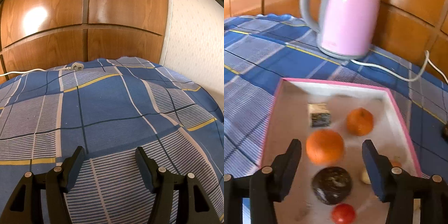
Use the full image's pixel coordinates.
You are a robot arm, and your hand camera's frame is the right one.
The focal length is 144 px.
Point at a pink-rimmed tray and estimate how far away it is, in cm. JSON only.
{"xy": [382, 113], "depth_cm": 24.0}
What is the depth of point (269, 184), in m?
0.06
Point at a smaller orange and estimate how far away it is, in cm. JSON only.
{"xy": [359, 121], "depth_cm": 18.3}
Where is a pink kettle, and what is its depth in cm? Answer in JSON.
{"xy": [348, 9], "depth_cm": 25.6}
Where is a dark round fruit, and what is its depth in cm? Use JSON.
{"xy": [332, 184], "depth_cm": 12.9}
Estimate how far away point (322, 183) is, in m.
0.13
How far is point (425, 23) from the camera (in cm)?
33.7
